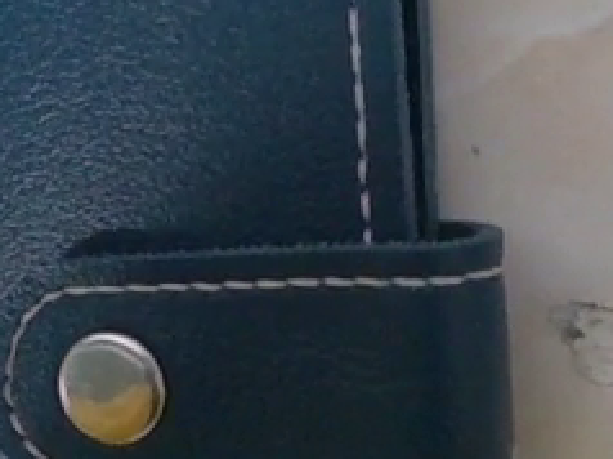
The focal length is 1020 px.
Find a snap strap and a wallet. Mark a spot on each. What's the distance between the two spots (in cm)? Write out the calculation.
Snap strap: at (336, 375), depth ≈ 7.8 cm
Wallet: at (124, 305), depth ≈ 8.3 cm
Gap in the image plane ≈ 1.7 cm
Depth gap = 8.3 - 7.8 = 0.5 cm
Total distance = √(gap in the image plane² + depth gap²) = √(1.7² + 0.5²) = 1.8 cm
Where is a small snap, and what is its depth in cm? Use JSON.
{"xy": [114, 393], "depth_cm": 8.4}
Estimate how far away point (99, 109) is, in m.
0.088
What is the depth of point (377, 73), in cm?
7.9
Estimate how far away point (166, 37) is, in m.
0.084
